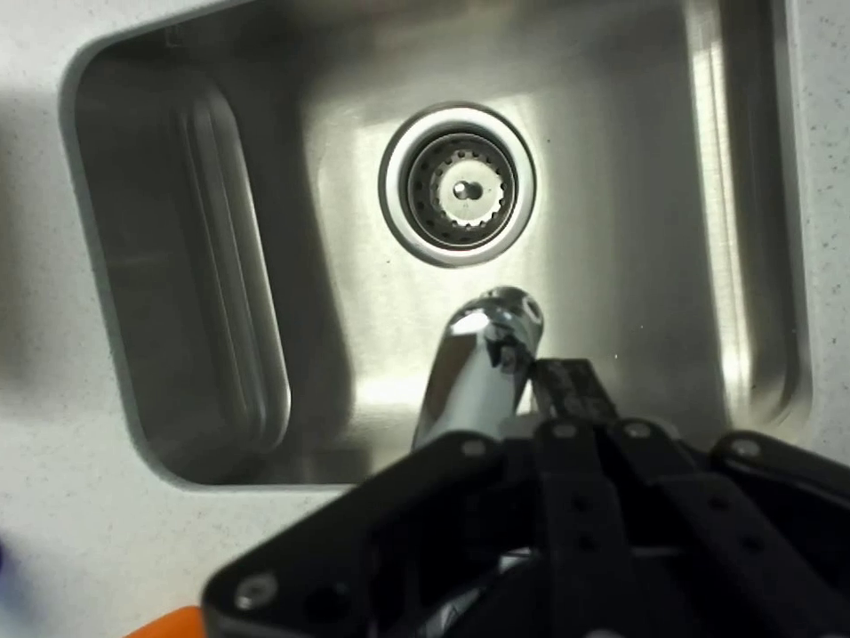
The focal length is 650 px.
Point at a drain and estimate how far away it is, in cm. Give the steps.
Location: (458, 176)
Edges: (457, 106), (457, 265)
Size in pixels = 265 - 106 = 159 px
True size ≈ 11.5 cm
Depth = focal length * true size / size in pixels = 650 * 11.5 / 159 = 47.0 cm
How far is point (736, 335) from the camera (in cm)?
41.4
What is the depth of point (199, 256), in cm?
50.1
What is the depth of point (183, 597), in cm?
42.4
